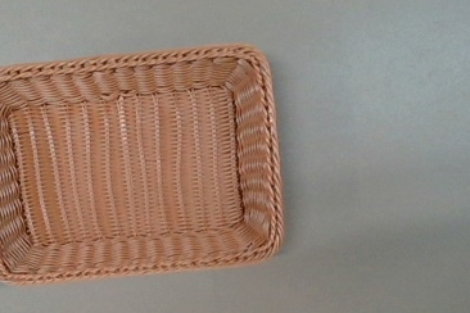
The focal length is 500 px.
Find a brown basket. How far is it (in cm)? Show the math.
Location: (117, 166)
Endpoints: (113, 57), (133, 272)
Size in pixels = sqrt((133 - 113)^2 + (272 - 57)^2) = 216 px
Real size: about 24.1 cm
Distance = focal length * real size / size in pixels = 500 * 24.1 / 216 = 55.8 cm
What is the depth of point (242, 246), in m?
0.587
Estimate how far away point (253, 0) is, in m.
0.593
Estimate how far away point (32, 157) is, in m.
0.611
